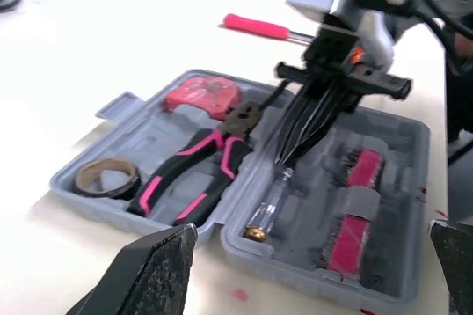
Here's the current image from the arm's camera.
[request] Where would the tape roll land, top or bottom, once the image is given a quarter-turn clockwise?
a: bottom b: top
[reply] b
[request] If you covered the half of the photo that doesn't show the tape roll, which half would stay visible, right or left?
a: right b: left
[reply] b
